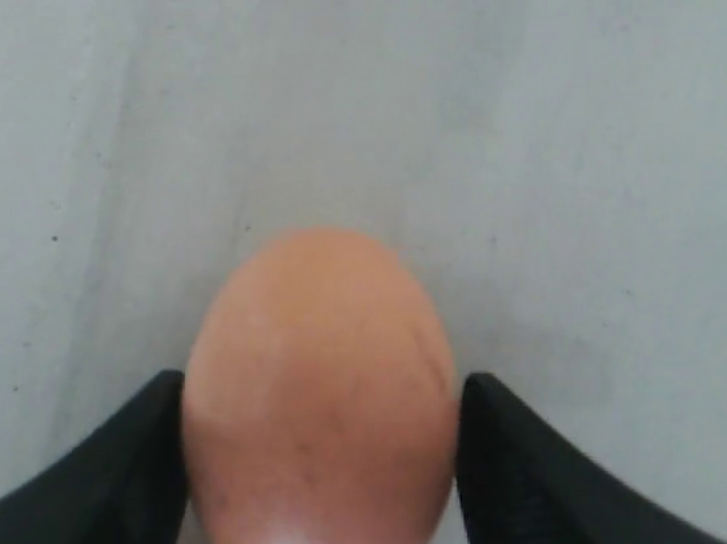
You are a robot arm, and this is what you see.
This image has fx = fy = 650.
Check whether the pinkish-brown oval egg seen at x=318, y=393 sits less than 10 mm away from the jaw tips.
No.
